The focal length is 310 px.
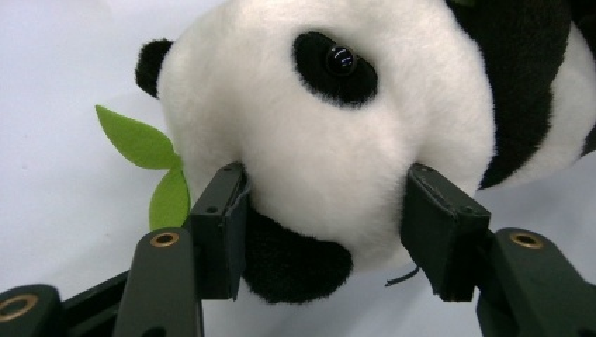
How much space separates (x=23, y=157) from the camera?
0.513ft

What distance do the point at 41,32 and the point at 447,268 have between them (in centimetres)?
28.5

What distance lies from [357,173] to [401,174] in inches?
0.70

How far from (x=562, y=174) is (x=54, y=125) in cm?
35.3

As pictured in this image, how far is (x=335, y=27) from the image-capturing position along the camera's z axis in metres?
0.11

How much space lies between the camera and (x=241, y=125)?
0.372 feet

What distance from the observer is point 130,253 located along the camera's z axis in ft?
0.46

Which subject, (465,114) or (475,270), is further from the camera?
(465,114)

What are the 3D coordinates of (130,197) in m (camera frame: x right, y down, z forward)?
(-0.086, 0.015, 0.156)

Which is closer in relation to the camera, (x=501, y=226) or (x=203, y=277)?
(x=203, y=277)

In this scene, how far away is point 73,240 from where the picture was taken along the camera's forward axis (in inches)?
5.43

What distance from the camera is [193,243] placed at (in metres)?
0.07

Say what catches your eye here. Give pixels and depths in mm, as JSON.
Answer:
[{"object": "green felt leaf", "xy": [151, 164], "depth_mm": 152}]

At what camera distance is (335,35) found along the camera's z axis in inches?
4.38

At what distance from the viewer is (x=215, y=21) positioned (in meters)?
0.11

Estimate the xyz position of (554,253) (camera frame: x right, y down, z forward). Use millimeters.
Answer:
(52, 17, 62)

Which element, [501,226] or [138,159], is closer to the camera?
[138,159]

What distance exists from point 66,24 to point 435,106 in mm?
263
